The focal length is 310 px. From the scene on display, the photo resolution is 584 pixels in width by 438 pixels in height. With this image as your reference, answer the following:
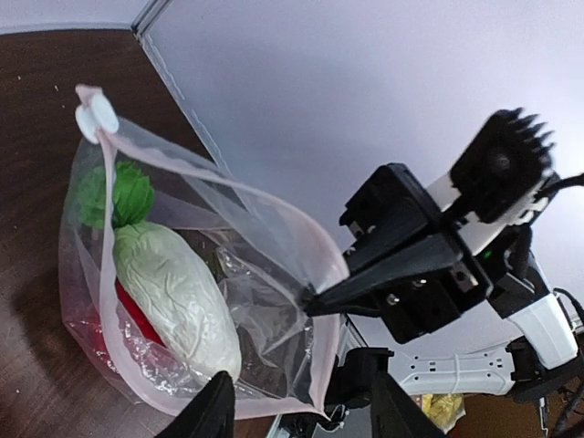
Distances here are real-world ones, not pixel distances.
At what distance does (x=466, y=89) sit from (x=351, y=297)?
1.442 feet

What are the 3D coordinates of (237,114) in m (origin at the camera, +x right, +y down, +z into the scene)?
(-0.116, -0.213, 0.541)

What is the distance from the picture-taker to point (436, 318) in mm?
167

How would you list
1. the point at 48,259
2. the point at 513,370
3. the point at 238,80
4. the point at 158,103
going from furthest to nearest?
the point at 238,80, the point at 158,103, the point at 513,370, the point at 48,259

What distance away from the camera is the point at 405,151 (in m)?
0.478

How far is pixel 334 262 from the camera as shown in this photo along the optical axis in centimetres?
12.3

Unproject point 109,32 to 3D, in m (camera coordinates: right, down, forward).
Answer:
(-0.351, -0.363, 0.413)

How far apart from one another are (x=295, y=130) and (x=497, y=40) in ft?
1.245

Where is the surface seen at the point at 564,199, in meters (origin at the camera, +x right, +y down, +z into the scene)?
(0.477, -0.052, 0.410)

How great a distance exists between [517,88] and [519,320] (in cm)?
35.4

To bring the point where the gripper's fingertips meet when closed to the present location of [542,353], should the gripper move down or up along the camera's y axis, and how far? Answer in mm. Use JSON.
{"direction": "down", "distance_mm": 106}

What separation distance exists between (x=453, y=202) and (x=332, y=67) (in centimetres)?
39.2

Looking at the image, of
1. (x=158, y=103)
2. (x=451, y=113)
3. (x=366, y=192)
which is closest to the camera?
(x=366, y=192)

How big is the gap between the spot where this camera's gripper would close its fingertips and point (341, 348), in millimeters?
566

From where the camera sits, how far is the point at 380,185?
0.174m

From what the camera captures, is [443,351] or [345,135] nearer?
[345,135]

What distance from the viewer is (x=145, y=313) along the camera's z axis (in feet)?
0.454

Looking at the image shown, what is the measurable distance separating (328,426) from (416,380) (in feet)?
0.660

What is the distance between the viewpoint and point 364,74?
0.445m

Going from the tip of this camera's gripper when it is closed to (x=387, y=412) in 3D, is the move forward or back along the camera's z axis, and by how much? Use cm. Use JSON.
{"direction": "back", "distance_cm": 2.7}

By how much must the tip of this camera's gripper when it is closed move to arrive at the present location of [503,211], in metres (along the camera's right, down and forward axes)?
(0.093, -0.061, 0.027)

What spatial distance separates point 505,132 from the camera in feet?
0.357

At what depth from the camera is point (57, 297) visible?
0.787 feet

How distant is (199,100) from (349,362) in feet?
1.789

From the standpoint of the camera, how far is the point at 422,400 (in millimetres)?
644

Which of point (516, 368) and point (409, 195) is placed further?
point (516, 368)

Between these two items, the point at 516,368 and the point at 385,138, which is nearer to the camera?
the point at 516,368
